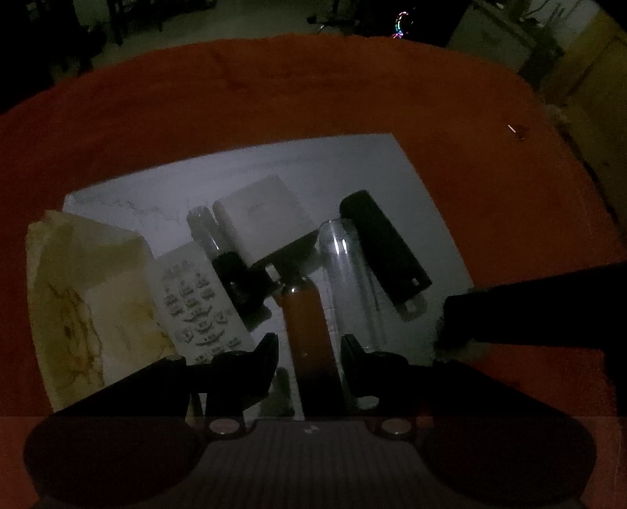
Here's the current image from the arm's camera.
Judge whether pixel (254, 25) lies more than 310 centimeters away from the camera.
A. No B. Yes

A.

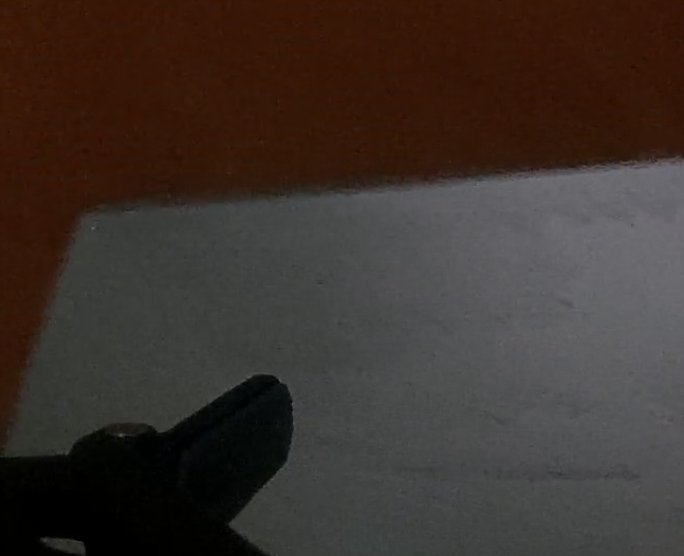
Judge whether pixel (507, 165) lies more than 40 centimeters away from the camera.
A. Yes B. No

A.

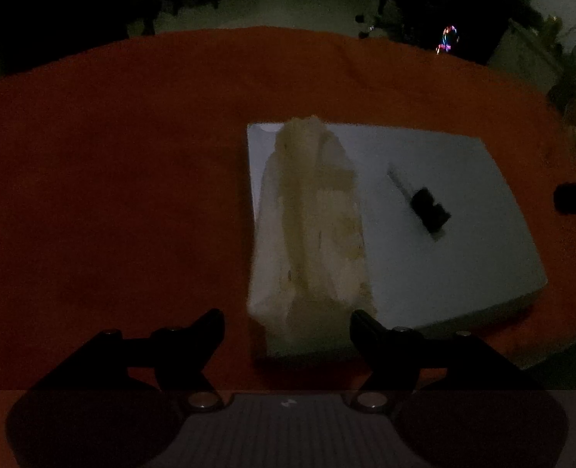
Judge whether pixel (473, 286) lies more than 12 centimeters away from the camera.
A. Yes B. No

A.

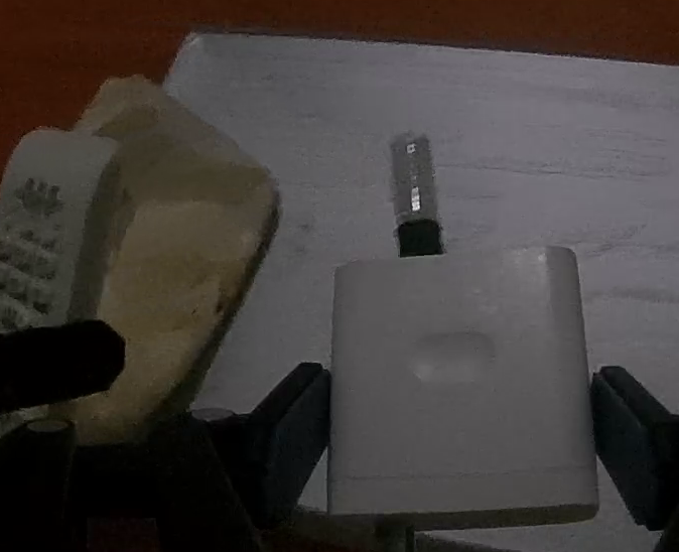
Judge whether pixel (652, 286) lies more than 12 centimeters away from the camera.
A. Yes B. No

A.

